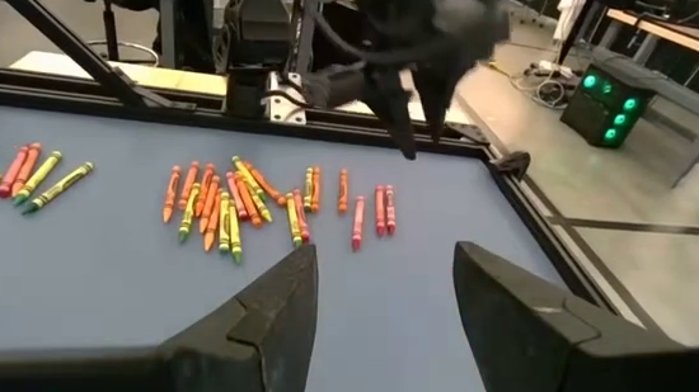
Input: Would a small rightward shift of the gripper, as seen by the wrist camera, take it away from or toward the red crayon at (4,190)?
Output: away from
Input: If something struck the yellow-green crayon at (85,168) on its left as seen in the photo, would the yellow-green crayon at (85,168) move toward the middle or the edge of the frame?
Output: the middle
